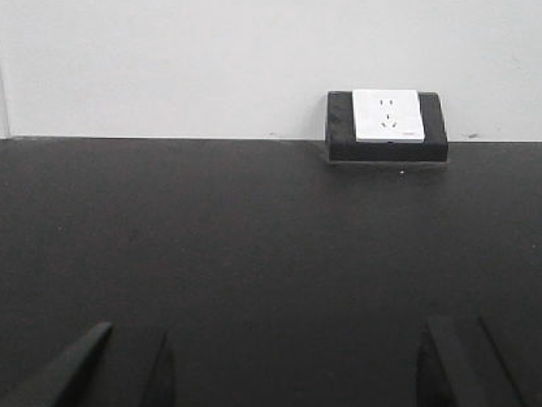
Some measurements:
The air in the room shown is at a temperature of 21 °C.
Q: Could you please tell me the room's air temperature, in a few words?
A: It is 21 °C.
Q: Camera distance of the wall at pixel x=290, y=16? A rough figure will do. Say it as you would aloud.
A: Eighty centimetres
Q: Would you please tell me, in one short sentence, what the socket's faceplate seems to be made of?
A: The faceplate seems to be made of plastic.
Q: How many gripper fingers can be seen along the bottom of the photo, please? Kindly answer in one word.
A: Two
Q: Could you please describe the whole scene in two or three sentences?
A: A wide, dark, empty surface stretches back to a plain pale wall. A dark block with a white power socket plate sits at the back, right of centre. Two dark gripper fingers reach in from the bottom corners.
